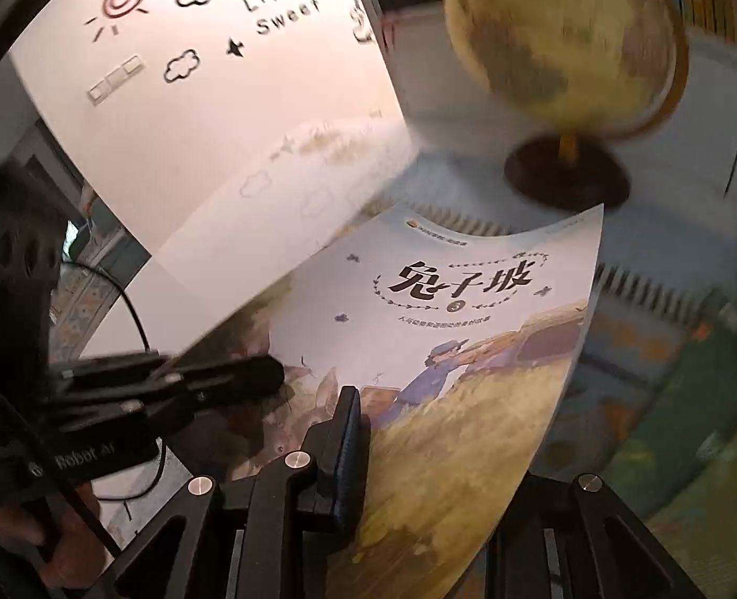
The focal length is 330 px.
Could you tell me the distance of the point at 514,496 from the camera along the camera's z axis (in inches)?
2.44

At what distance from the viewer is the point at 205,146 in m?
1.095

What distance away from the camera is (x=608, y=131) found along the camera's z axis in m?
0.179

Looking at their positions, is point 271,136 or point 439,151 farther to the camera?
point 271,136

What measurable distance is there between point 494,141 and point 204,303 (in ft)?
1.285

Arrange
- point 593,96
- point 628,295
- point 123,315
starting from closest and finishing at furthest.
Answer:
1. point 593,96
2. point 628,295
3. point 123,315

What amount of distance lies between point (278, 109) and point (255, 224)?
1.153 meters

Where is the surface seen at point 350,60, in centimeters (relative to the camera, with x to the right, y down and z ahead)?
(-11.7, -122.9, 134.3)

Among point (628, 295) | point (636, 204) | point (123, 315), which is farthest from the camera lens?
point (123, 315)

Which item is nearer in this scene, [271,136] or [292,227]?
[292,227]

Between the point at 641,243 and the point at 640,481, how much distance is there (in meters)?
0.187

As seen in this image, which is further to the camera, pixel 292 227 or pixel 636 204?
pixel 292 227

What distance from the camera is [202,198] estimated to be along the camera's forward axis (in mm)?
1185

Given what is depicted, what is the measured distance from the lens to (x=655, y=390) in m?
0.133

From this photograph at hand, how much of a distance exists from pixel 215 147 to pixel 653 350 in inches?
56.56

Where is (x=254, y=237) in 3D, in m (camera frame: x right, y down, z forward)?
(-0.141, -0.076, 0.381)

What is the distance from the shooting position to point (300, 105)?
1294mm

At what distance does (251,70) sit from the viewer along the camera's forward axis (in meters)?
1.065

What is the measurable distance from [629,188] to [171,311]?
0.536m

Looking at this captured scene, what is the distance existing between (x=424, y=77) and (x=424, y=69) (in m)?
0.013

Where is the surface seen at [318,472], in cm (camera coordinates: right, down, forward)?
(-1.3, 4.4, 7.4)

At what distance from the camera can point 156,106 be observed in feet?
2.878

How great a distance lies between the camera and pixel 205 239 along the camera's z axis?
0.439 meters
